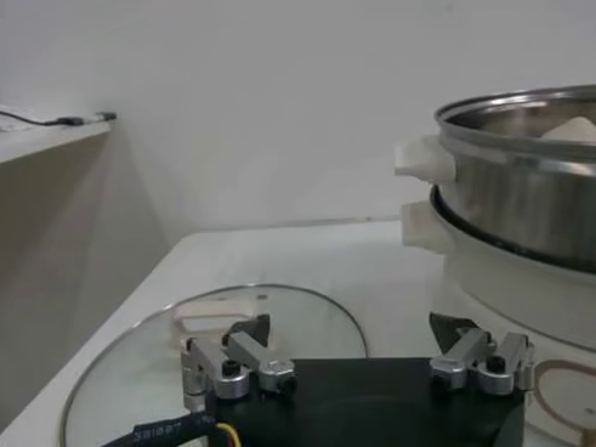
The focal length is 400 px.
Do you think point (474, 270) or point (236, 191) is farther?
point (236, 191)

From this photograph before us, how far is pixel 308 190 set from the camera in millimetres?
693

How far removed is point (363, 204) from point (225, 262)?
9.93 inches

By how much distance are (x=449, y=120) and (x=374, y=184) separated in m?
0.32

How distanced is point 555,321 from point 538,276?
33mm

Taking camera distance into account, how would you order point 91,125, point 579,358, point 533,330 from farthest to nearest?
point 91,125
point 533,330
point 579,358

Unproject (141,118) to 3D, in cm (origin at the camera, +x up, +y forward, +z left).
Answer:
(17.3, 68.4, 25.8)

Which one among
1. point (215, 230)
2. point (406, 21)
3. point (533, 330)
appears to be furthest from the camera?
point (215, 230)

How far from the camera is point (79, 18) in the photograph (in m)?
0.64

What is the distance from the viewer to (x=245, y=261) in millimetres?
616

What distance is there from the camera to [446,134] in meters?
0.29

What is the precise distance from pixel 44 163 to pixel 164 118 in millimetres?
241

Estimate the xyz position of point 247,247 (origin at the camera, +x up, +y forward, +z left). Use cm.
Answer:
(-3.9, 66.3, 8.2)

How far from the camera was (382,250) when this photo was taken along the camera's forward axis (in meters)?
0.59

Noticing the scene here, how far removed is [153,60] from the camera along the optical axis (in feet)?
2.12

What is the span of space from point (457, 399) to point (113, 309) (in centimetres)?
82.8

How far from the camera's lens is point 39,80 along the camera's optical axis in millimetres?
684

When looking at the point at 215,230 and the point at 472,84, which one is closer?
the point at 472,84

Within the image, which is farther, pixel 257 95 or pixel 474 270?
pixel 257 95

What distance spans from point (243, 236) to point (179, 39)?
12.81 inches

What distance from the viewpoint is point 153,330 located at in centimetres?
47.5

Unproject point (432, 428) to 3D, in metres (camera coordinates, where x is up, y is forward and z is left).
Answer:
(-0.067, 0.126, -0.044)

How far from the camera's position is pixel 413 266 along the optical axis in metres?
0.54
